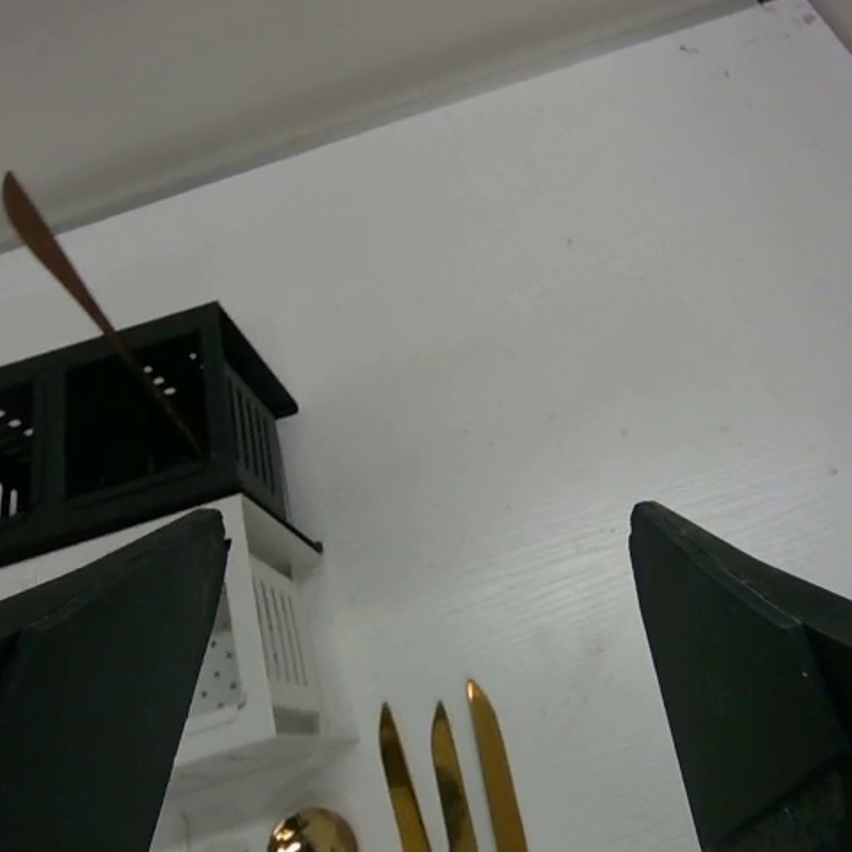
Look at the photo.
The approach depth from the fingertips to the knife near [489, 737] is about 0.037 meters.
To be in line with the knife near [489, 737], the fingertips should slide 0.026 meters right.
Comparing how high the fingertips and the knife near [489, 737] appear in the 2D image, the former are higher.
